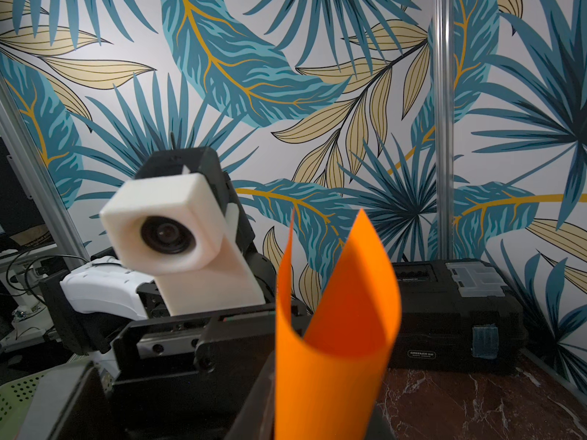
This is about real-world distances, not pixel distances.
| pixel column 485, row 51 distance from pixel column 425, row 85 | 143 mm. |
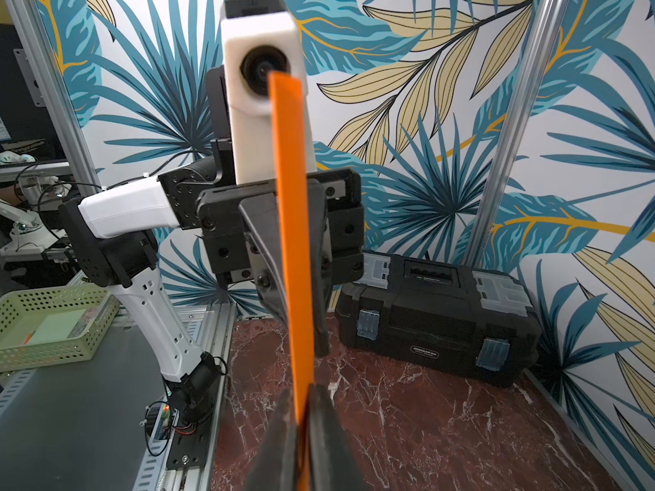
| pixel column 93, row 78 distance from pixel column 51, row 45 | 80 mm. |
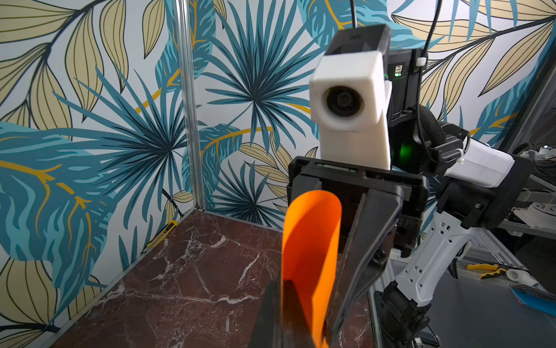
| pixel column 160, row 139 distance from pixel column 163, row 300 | 462 mm. |
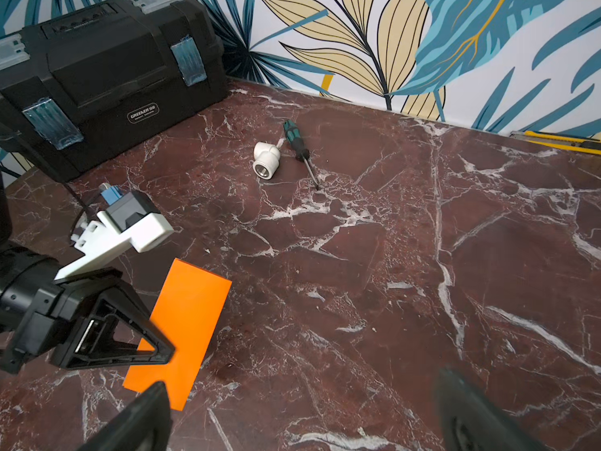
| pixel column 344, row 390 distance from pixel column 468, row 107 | 524 mm. |
